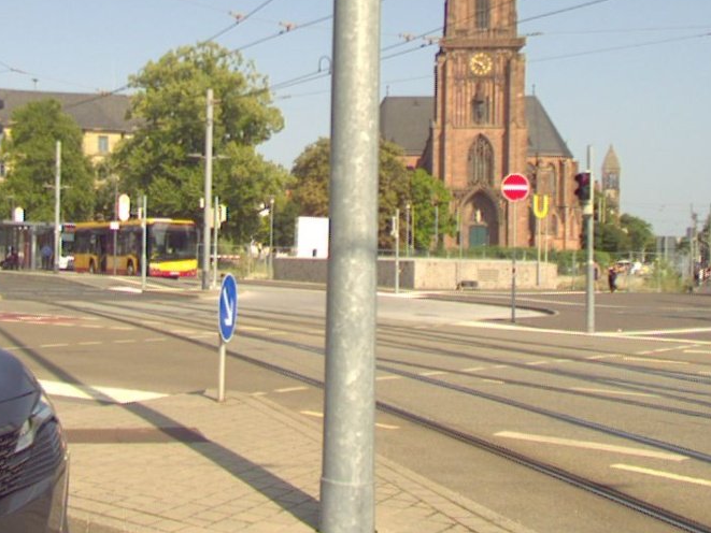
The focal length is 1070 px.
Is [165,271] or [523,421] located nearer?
[523,421]

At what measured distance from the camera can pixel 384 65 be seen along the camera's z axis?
5.02 metres

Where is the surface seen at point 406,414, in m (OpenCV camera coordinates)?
(0.43, 1.32, 10.12)

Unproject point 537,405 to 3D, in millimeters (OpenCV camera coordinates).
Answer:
(1739, 1336, 11117)

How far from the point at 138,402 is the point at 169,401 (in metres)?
0.69

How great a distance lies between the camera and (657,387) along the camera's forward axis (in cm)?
1335

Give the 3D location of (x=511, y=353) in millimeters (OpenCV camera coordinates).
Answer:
(2412, 1344, 17901)

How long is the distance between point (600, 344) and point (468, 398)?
9037mm

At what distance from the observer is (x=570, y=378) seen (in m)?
13.8

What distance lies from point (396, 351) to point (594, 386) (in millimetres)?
4661

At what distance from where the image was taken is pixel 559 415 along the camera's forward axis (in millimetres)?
10499

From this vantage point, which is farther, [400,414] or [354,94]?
[400,414]

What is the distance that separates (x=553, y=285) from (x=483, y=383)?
41.6 metres

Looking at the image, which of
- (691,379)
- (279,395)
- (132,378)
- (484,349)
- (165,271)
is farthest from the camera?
(165,271)

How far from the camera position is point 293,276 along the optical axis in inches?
2303

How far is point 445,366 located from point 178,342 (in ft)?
17.0

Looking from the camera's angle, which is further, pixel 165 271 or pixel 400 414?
pixel 165 271

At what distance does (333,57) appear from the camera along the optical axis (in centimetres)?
494

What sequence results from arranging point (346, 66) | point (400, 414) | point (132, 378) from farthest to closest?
1. point (132, 378)
2. point (400, 414)
3. point (346, 66)

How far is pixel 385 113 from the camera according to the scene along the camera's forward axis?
5057mm

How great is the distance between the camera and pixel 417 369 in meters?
14.7

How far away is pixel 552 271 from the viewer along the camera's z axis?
5390 cm

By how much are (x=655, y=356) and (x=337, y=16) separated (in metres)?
14.0
